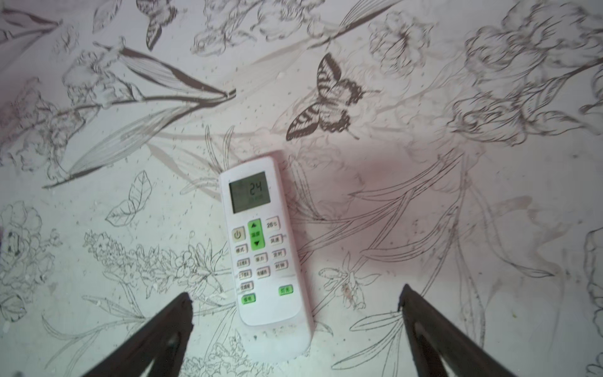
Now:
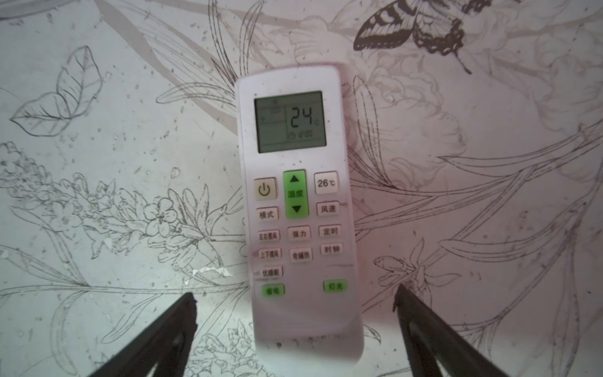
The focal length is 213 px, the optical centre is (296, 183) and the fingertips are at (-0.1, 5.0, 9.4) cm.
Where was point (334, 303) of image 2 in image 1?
[286, 302]
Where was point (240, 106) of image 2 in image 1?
[222, 189]
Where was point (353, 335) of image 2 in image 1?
[301, 323]
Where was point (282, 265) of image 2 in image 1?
[252, 281]
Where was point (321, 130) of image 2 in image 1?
[266, 193]
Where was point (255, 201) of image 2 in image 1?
[234, 242]
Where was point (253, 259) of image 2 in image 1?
[235, 280]
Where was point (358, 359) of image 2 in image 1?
[309, 343]
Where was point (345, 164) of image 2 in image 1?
[283, 210]
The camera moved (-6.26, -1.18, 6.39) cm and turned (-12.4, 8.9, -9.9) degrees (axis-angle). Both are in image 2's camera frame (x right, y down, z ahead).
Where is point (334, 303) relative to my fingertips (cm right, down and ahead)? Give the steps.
Match in image 1: (286, 302)
Lens distortion: small
Without the rotation = (286, 302) rotated by (12.4, -8.9, 9.9) degrees = (239, 244)
Shift in x = 239 - 334 = -95 px
Pixels from centre = 239 - 296 = -57 px
Depth = (focal length · move right - pixels from centre · move ahead) / shift = (213 · (-6.26) - (-57) · 6.39) / (-95) = (-1333.38 - (-364.23)) / (-95) = -969.15 / (-95) = 10.2 cm
Right of the camera ≈ 1.8 cm
Down from the camera ≈ 5.4 cm
Offset = (right, down, depth) - fingertips = (1.8, 5.4, 10.2) - (-0.1, 5.0, 9.4) = (1.9, 0.4, 0.8) cm
Between the fingers? maybe
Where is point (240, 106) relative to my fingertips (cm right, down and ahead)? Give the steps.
Match in image 1: (222, 189)
Lens distortion: small
Without the rotation = (222, 189) rotated by (12.4, -8.9, 9.9) degrees = (184, 124)
Shift in x = 184 - 240 = -56 px
Pixels from centre = 184 - 296 = -112 px
Depth = (focal length · move right - pixels from centre · move ahead) / shift = (213 · (-6.26) - (-112) · 6.39) / (-56) = (-1333.38 - (-715.68)) / (-56) = -617.7 / (-56) = 11.0 cm
Right of the camera ≈ -2.9 cm
Down from the camera ≈ -3.7 cm
Offset = (right, down, depth) - fingertips = (-2.9, -3.7, 11.0) - (-0.1, 5.0, 9.4) = (-2.8, -8.7, 1.6) cm
Between the fingers? no
